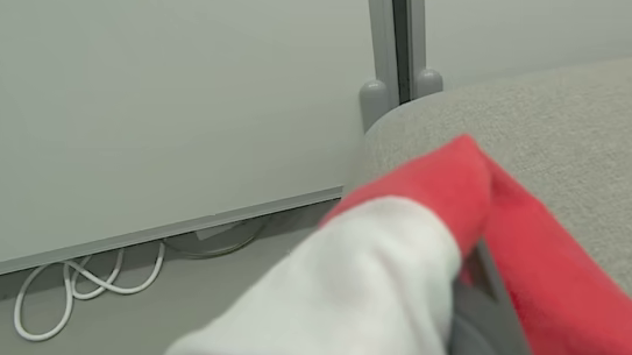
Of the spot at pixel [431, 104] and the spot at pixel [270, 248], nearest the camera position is the spot at pixel [431, 104].
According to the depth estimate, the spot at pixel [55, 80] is 70.8 cm from the camera.
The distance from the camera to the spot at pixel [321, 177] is 84.3 cm.
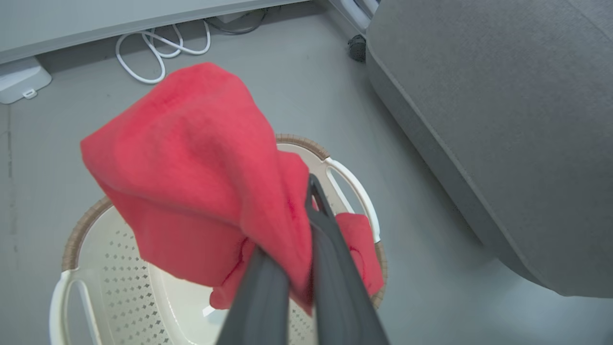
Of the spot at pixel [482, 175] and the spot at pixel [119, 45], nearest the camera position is the spot at pixel [482, 175].
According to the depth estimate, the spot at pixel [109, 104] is 43.0 cm from the camera.
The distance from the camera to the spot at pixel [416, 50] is 36.9 cm.
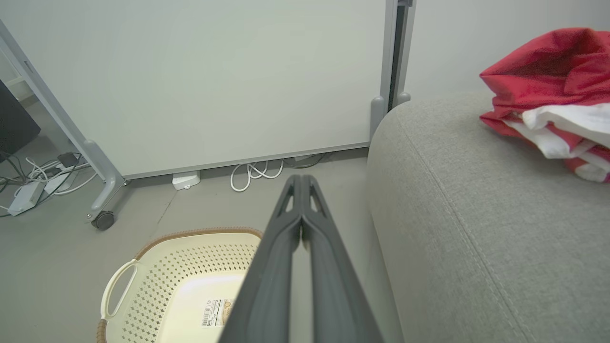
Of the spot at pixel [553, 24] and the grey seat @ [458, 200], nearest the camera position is the grey seat @ [458, 200].
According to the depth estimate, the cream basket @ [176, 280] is 55.0 cm from the camera.
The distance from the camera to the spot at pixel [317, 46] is 60.5 cm.
